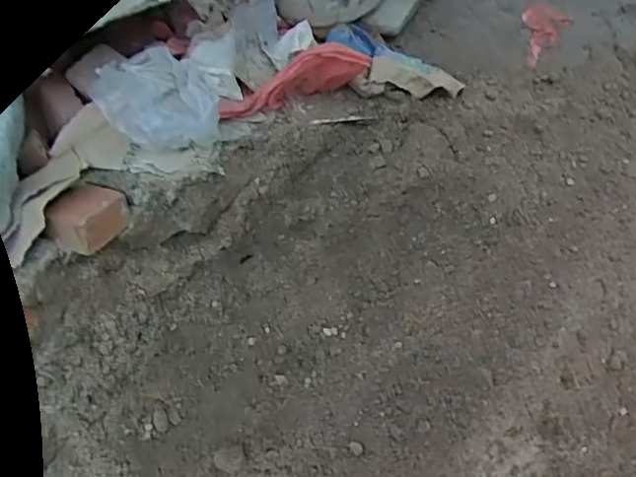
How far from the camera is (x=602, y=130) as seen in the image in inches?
39.95

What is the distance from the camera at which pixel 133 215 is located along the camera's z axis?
0.69 metres

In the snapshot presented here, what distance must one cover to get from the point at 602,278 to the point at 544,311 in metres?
0.11

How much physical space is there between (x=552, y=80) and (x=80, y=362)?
3.183ft

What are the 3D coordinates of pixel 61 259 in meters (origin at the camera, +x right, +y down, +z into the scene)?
(-0.305, 0.025, 0.657)

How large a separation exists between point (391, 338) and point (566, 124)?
53.9 cm

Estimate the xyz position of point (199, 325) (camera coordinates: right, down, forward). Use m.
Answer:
(-0.167, 0.123, 0.777)

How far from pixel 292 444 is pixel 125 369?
24.4 cm

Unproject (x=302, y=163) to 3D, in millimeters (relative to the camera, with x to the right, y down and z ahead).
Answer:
(-24, -113, 824)

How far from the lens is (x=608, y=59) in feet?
3.68

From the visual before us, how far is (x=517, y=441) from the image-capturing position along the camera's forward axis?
723 millimetres

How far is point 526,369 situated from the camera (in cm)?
74.2

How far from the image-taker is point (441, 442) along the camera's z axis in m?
0.73

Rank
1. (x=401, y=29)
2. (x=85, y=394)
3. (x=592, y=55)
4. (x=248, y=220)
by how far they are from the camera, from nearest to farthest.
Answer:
(x=85, y=394) < (x=248, y=220) < (x=401, y=29) < (x=592, y=55)

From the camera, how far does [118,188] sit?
0.69 metres

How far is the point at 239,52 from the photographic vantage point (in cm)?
81.4

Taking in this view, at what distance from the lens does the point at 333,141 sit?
0.85 meters

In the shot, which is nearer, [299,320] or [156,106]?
[156,106]

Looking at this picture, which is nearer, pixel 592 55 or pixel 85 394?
pixel 85 394

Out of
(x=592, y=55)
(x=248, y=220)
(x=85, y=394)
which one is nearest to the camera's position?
(x=85, y=394)

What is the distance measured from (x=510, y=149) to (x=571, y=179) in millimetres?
119

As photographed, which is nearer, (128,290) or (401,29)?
(128,290)

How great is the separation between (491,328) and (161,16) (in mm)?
664
